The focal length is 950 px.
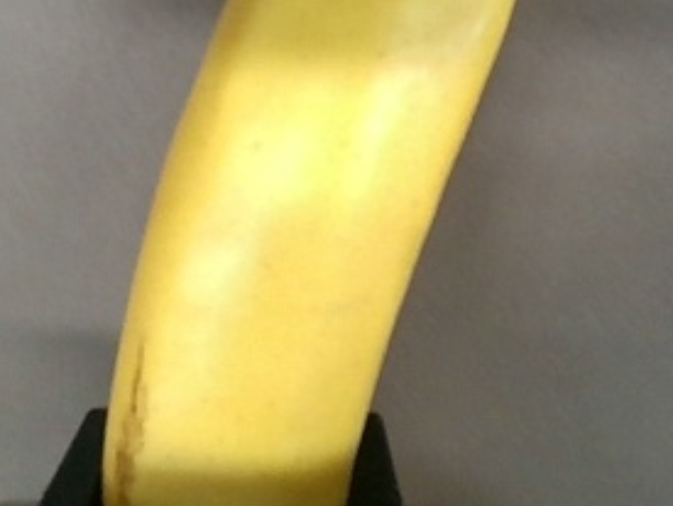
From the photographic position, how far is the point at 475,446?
0.18m

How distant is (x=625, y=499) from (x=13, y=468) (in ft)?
0.38

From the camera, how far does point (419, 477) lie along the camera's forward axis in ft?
0.61

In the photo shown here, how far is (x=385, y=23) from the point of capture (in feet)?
0.37

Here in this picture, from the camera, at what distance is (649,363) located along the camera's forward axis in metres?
0.17

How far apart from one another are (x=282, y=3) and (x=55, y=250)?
0.245ft

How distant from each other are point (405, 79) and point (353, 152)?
0.036 ft

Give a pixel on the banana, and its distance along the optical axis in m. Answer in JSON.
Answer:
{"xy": [334, 157], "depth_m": 0.117}

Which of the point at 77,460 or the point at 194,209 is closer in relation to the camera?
the point at 194,209

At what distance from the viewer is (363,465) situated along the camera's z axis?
146 millimetres

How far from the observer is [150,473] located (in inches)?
5.17

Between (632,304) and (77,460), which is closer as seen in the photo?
(77,460)

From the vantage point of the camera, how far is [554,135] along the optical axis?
0.518ft

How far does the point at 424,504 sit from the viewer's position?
188mm

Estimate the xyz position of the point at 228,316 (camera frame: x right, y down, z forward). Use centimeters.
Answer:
(-1.4, 0.8, 12.4)

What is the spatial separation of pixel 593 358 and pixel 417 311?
3.3 centimetres

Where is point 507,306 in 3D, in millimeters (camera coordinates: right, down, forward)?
(30, 9, 171)

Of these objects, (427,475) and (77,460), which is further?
(427,475)
